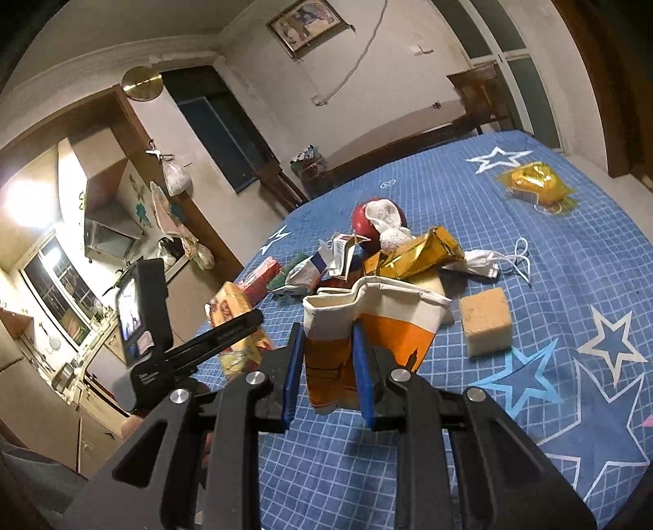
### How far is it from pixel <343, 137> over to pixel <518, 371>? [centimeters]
236

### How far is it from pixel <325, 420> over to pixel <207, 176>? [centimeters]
173

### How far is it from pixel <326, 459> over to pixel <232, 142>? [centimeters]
225

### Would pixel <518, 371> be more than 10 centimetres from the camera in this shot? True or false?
true

